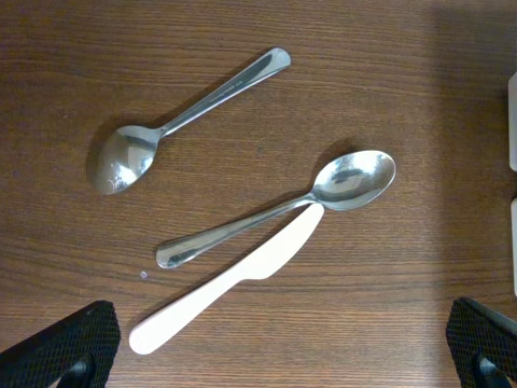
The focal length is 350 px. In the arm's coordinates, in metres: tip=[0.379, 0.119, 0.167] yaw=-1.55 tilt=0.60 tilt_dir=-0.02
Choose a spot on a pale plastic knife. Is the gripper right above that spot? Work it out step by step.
Pale plastic knife: at (256, 267)
Going straight down, the gripper lands at: (277, 270)
Error right in the image ≈ -0.016 m
Error up in the image ≈ 0.001 m
Image right, in the arm's axes = (cos(yaw), sin(yaw)) = (cos(-1.55), sin(-1.55)) = (0.021, -1.000)
Image up, in the arm's axes = (-sin(yaw), cos(yaw)) = (1.000, 0.021)
Move = error right × image right + error up × image up = -0.016 × (0.021, -1.000) + 0.001 × (1.000, 0.021) = (0.001, 0.016) m
New position = tip + move = (0.379, 0.119) + (0.001, 0.016) = (0.380, 0.135) m
Distance to move = √(0.001² + 0.016²) = 0.016 m
Lined up (within 0.02 m)? 0.016 < 0.02, so yes
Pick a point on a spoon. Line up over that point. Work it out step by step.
Spoon: at (357, 176)
Going straight down, the gripper lands at: (277, 270)
Error right in the image ≈ 0.063 m
Error up in the image ≈ 0.074 m
Image right, in the arm's axes = (cos(yaw), sin(yaw)) = (cos(-1.55), sin(-1.55)) = (0.021, -1.000)
Image up, in the arm's axes = (-sin(yaw), cos(yaw)) = (1.000, 0.021)
Move = error right × image right + error up × image up = 0.063 × (0.021, -1.000) + 0.074 × (1.000, 0.021) = (0.075, -0.061) m
New position = tip + move = (0.379, 0.119) + (0.075, -0.061) = (0.454, 0.058) m
Distance to move = √(0.075² + (-0.061)²) = 0.097 m
Lined up to begin with (within 0.02 m)? 0.097 ≥ 0.02, so no
